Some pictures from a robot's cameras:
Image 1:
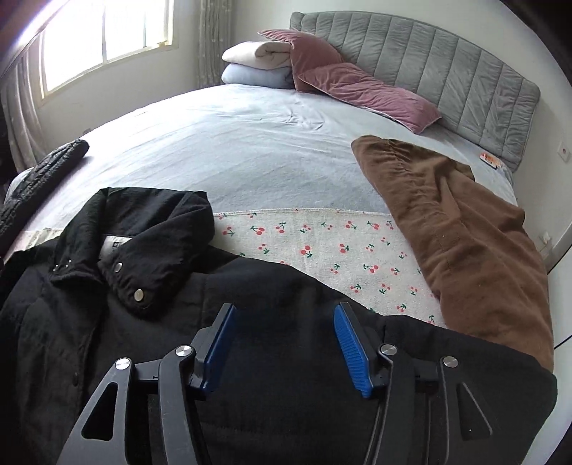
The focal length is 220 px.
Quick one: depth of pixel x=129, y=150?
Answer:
0.432 m
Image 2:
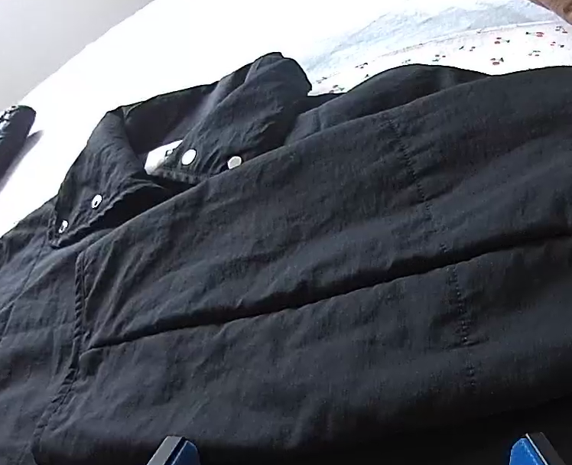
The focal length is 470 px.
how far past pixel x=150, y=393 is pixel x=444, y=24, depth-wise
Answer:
0.231 m
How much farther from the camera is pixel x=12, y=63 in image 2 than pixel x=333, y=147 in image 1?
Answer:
1.446 m
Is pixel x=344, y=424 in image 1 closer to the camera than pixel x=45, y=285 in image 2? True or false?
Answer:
True
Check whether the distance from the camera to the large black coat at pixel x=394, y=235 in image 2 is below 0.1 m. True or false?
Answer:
False
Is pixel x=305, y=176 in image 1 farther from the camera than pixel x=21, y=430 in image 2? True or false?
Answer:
True
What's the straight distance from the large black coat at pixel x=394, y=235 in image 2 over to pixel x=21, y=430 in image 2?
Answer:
0.248 m
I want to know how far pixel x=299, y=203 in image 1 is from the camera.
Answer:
0.312 m
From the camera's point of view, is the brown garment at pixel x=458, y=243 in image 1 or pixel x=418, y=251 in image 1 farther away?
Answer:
Pixel x=418, y=251 in image 1
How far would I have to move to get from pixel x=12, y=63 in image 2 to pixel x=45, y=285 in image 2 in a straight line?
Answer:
2.133 m
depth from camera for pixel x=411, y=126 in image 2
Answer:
0.243 m
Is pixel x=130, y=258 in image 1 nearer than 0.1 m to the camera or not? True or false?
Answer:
False
